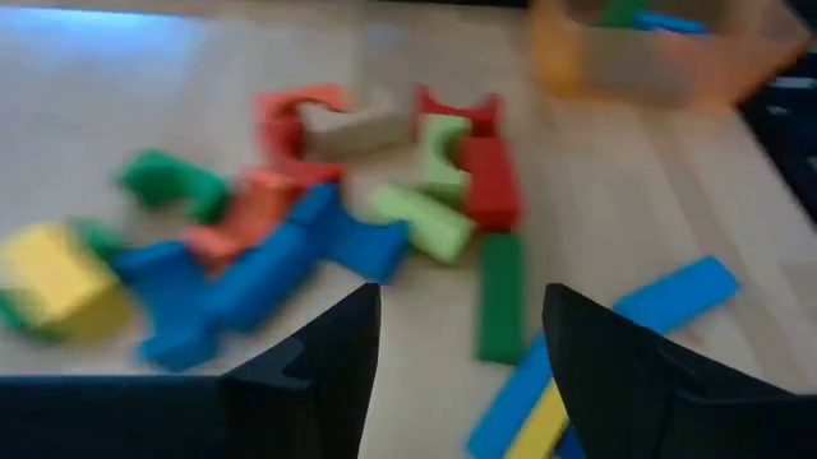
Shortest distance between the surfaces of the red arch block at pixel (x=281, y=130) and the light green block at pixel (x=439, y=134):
4.7 cm
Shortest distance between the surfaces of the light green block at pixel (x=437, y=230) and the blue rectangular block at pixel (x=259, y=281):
3.8 cm
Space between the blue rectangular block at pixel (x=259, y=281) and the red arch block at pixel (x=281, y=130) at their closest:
2.8 cm
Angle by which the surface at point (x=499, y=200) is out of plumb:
89°
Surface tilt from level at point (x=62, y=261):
0°
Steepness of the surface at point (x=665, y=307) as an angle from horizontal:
3°
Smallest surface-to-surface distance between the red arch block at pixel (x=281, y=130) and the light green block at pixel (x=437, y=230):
2.3 cm
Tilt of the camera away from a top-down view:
33°
